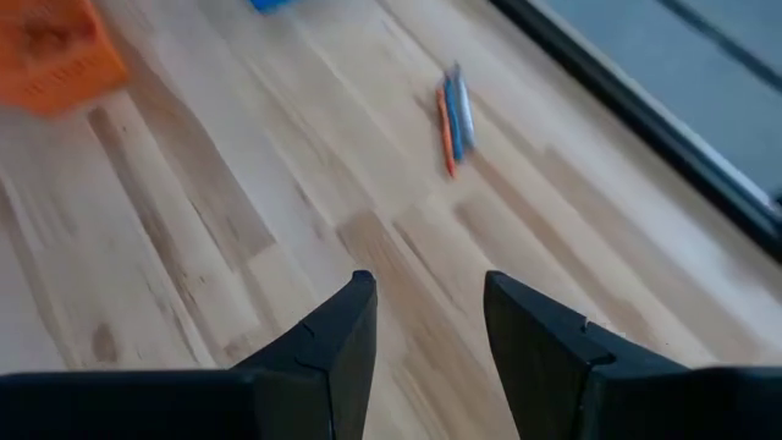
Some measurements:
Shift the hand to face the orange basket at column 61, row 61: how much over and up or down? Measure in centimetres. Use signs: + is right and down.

-30.8, -6.5

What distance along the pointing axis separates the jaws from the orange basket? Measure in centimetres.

27.5

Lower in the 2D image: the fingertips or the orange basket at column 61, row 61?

the fingertips

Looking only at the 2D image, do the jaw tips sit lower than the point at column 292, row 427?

no

